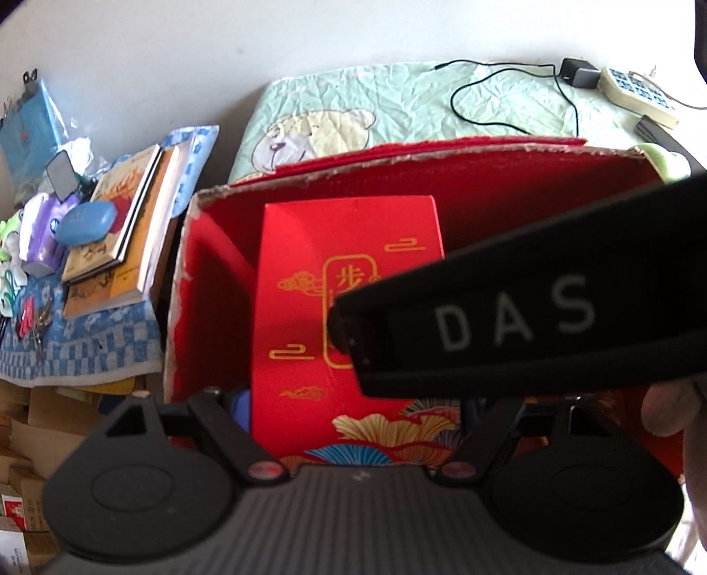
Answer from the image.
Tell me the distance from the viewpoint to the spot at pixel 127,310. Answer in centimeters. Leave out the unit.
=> 30.0
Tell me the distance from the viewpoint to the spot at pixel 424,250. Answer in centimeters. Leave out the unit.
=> 14.7
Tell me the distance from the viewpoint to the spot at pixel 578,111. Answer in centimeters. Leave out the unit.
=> 34.3
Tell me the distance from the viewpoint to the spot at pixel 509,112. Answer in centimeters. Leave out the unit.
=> 34.9
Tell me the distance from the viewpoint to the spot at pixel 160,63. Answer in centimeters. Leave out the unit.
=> 33.8
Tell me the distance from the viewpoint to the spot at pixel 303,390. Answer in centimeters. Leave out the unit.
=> 12.5
